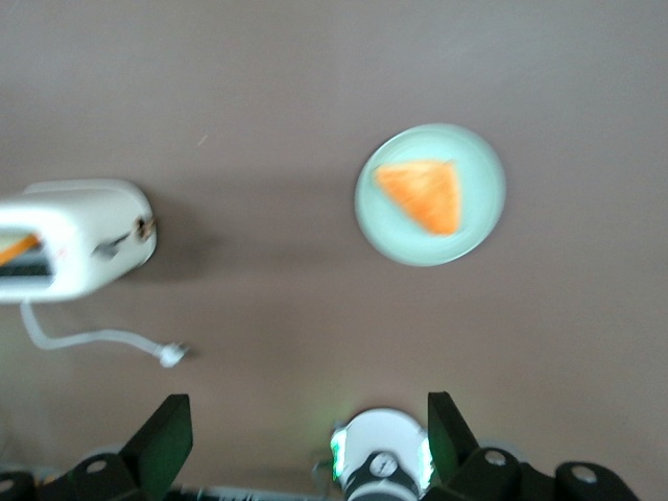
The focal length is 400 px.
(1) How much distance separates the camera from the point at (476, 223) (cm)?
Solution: Close to 58.9 cm.
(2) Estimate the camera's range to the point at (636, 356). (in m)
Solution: I'd say 0.643 m.
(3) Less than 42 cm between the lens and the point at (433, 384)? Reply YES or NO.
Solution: NO
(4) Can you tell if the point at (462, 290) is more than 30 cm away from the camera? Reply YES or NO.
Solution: YES
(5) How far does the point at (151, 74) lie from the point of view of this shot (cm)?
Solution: Approximately 58.0 cm.
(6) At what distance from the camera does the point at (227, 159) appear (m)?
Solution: 0.609 m from the camera.
